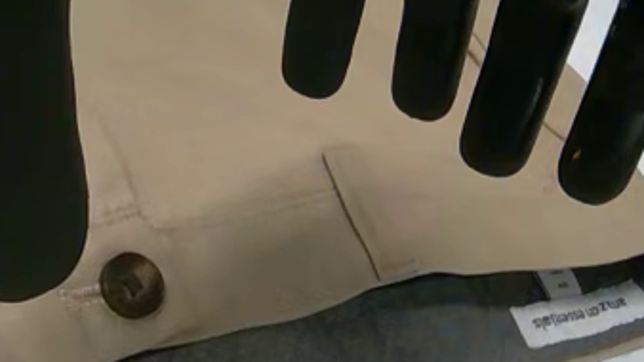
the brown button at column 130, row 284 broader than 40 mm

no

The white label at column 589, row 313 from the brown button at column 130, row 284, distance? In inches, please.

6.8 in

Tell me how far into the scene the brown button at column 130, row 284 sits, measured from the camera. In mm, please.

194 mm

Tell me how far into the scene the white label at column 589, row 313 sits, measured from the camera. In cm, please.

28.1 cm

